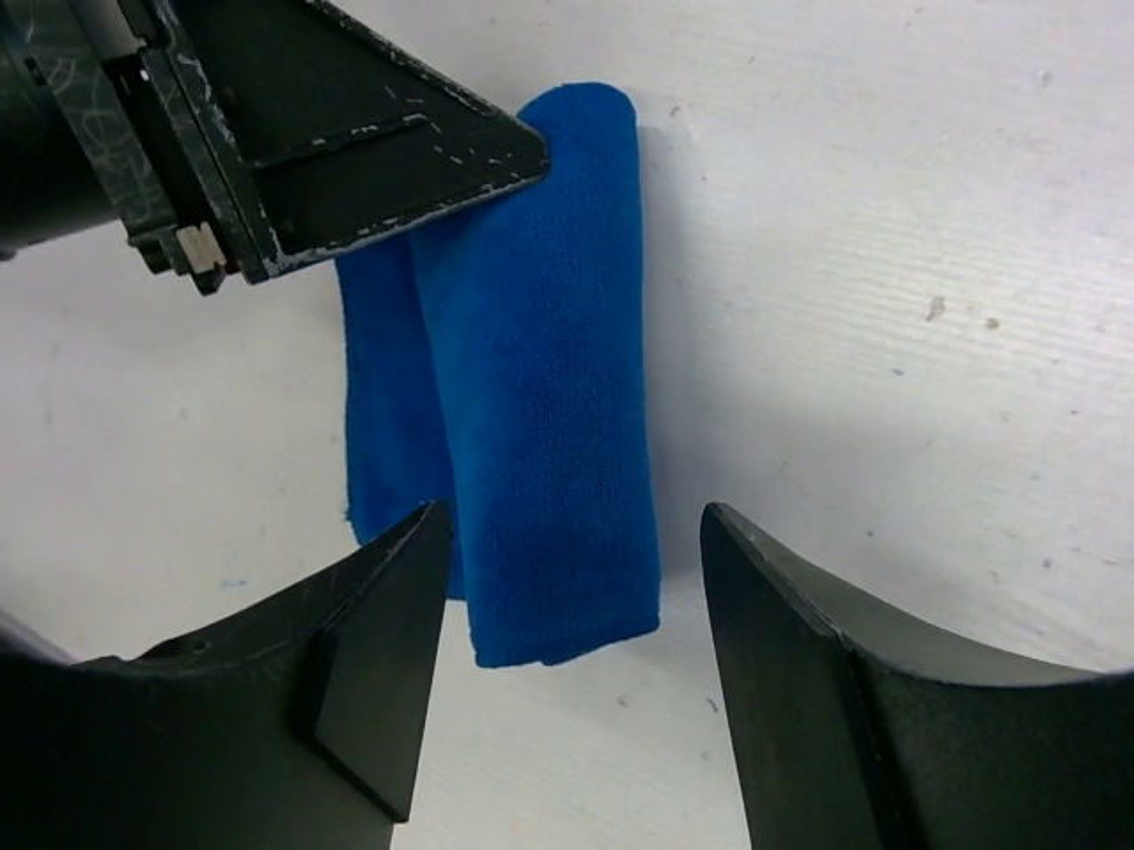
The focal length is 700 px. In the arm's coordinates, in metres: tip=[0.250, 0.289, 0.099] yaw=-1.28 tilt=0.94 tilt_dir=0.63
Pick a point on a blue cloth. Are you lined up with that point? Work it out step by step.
Blue cloth: pixel (498, 381)
Going straight down, the gripper lands at: (640, 501)
Gap right in the picture ≈ -0.034 m
Gap up in the picture ≈ 0.032 m
Picture right, in the arm's axes = (cos(yaw), sin(yaw)) = (cos(-1.28), sin(-1.28)) = (0.287, -0.958)
Picture up, in the arm's axes = (-sin(yaw), cos(yaw)) = (0.958, 0.287)
Move = gap right × picture right + gap up × picture up = -0.034 × (0.287, -0.958) + 0.032 × (0.958, 0.287) = (0.021, 0.042) m
Target = tip + move = (0.250, 0.289) + (0.021, 0.042) = (0.271, 0.331) m
Distance to move = √(0.021² + 0.042²) = 0.047 m
Lined up (within 0.02 m)? 0.047 ≥ 0.02, so no
